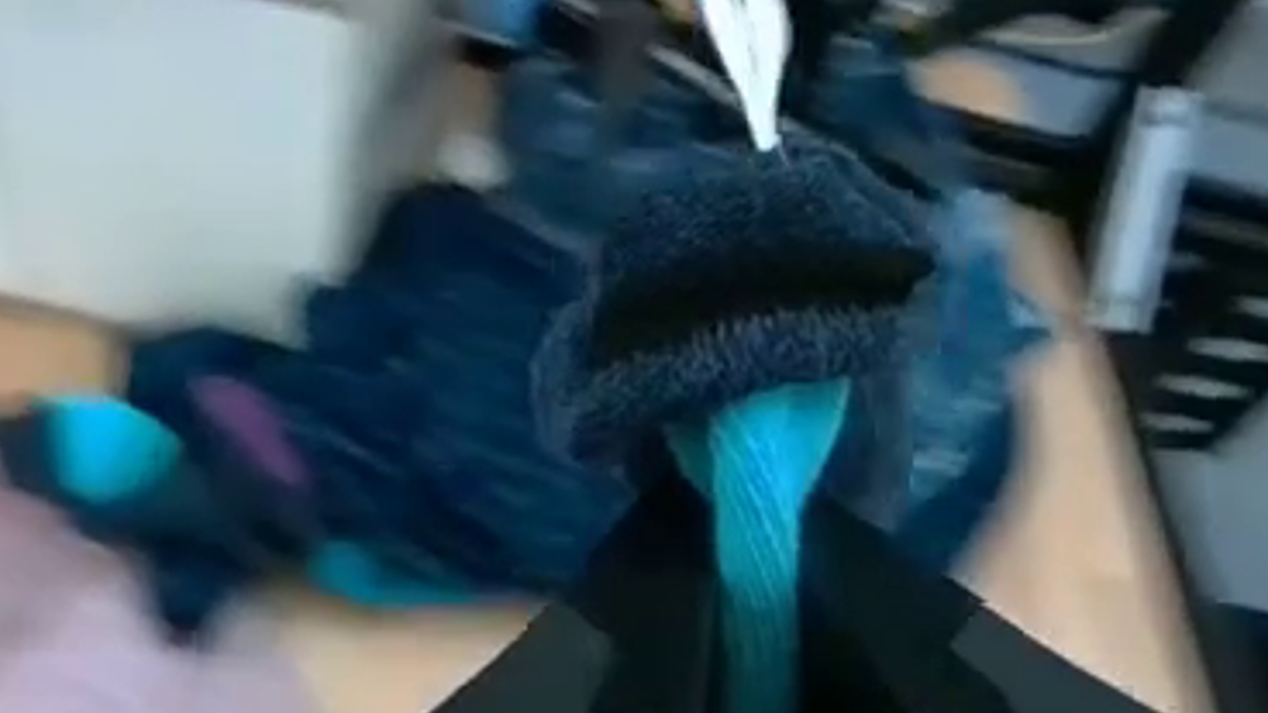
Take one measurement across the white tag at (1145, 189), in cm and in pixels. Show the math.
Actual size ≈ 16.4 cm
Endpoints: (1113, 332), (1168, 90)
Size in pixels = √((1168 - 1113)² + (332 - 90)²) = 248 px
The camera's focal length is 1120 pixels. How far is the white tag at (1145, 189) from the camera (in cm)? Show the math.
Distance from the camera = focal length · actual size / size in pixels = 1120 · 16.4 / 248 = 74.1 cm
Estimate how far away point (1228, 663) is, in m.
0.535
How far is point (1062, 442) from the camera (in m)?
0.643
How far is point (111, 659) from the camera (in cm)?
38.7
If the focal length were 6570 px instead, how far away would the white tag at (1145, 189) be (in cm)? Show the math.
Distance from the camera = focal length · actual size / size in pixels = 6570 · 16.4 / 248 = 434.5 cm
